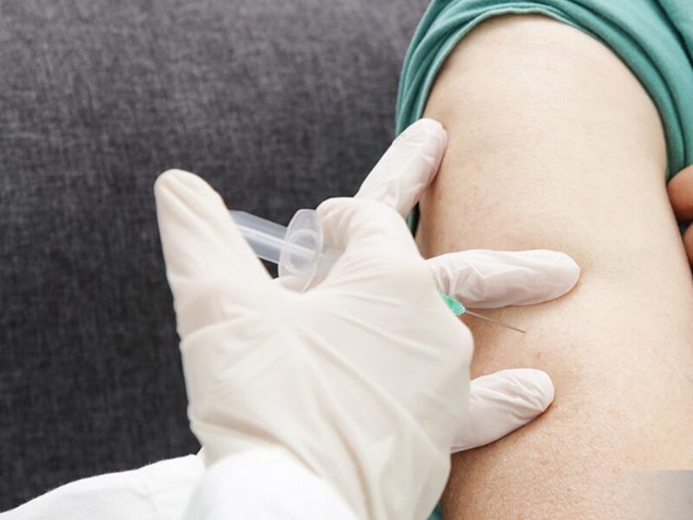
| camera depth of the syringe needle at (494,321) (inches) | 24.5 |
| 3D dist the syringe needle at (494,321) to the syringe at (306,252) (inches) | 3.2 |
